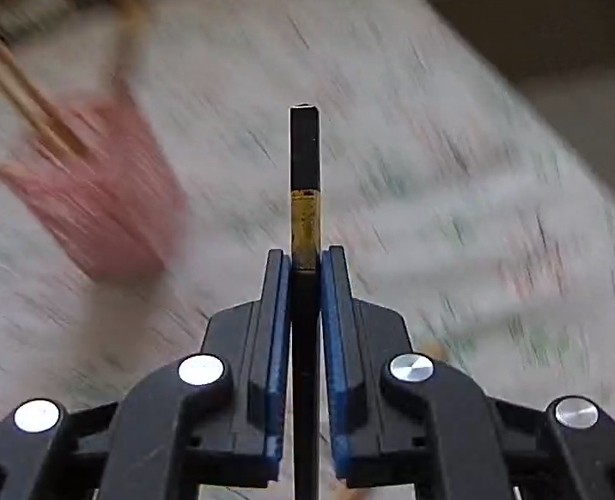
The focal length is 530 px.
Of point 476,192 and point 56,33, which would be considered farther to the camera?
point 56,33

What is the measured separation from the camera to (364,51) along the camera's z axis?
47.5 centimetres

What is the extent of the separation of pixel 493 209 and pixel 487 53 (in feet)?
2.317

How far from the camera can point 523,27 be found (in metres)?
0.943

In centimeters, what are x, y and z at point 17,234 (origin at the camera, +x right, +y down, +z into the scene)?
(-25.7, -0.3, 42.4)

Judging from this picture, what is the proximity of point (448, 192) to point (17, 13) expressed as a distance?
2.608ft

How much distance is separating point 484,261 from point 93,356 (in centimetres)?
26.3

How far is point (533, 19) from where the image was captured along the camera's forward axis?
37.46 inches

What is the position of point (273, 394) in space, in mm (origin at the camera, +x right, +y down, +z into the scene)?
(-5, 22, 79)

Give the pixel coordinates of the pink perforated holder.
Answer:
(104, 189)

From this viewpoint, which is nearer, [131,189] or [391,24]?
[131,189]

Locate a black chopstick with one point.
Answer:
[303, 163]

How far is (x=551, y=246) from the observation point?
1.014 feet

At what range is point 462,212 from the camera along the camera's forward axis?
34.5 cm

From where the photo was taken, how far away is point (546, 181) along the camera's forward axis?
344 mm

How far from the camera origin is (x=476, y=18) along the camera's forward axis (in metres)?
0.995

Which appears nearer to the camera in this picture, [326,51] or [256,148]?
[256,148]

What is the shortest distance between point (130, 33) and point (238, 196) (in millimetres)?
329

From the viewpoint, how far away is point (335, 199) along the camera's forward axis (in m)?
0.378
